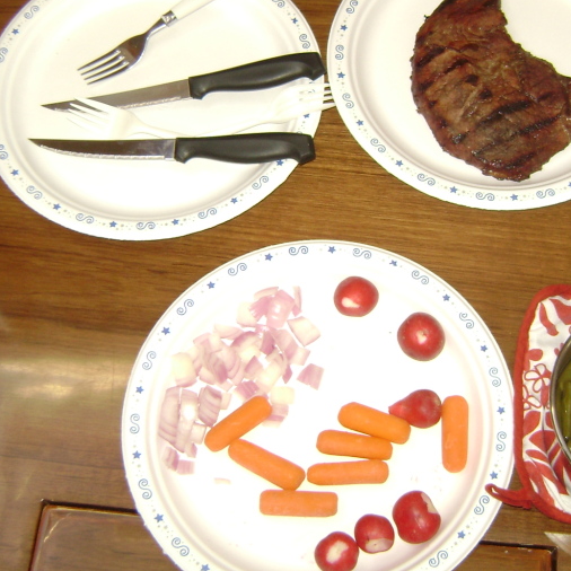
Question: How wide should I open the fingers to get around the white paper plate near 352,374?
Answer: 26.1 cm.

Question: So how long's the black-handled knife near 194,147?
Answer: 21.0 cm.

Question: How long would the plastic fork near 140,129 be if I held it up to a ruler?
Answer: 19.9 cm.

Question: Camera-to-white paper plate near 352,374 range?
Answer: 70.6 cm.

Question: Need depth of the plastic fork near 140,129 from the camera.
Answer: 75.2 cm.

